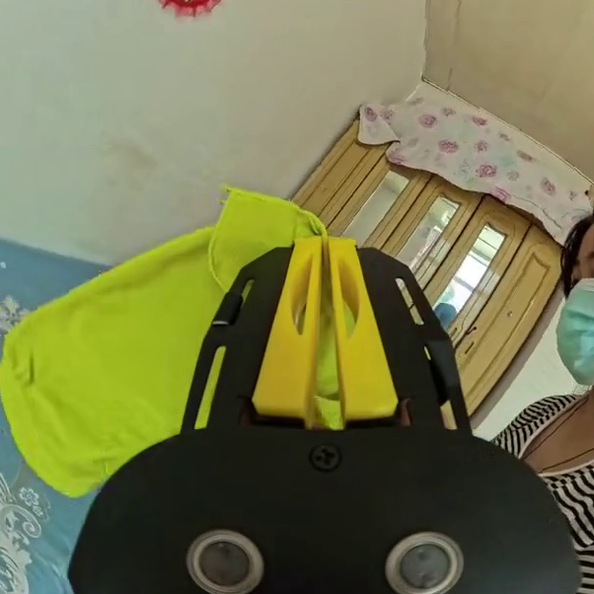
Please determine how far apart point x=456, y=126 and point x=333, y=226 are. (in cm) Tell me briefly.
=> The actual distance between point x=456, y=126 and point x=333, y=226 is close to 105 cm.
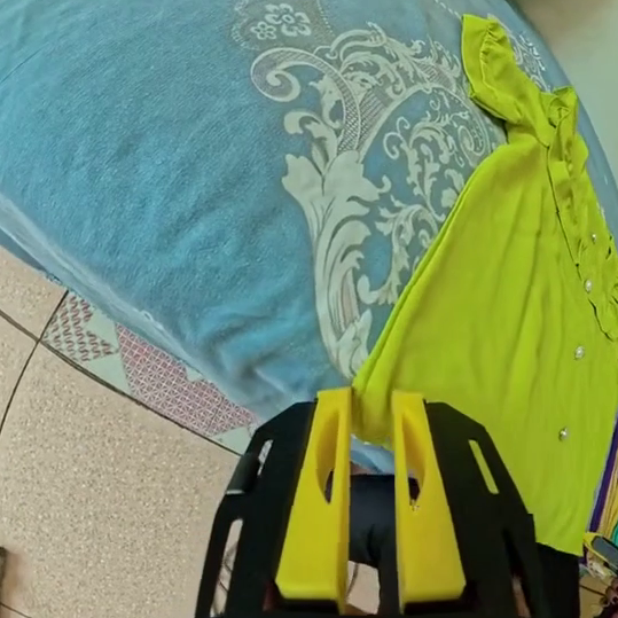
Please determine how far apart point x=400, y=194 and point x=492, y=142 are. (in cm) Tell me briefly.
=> The actual distance between point x=400, y=194 and point x=492, y=142 is close to 16 cm.
